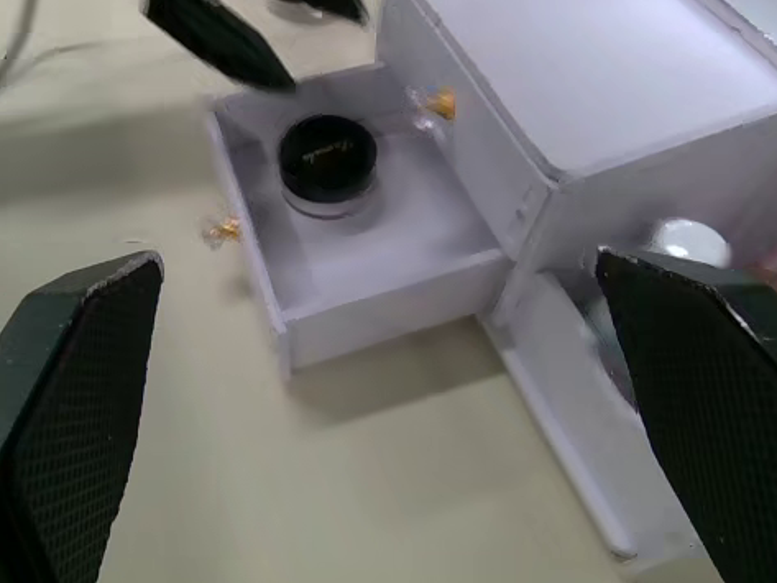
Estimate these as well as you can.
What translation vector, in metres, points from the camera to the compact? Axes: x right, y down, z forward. (0.001, -0.030, 0.333)
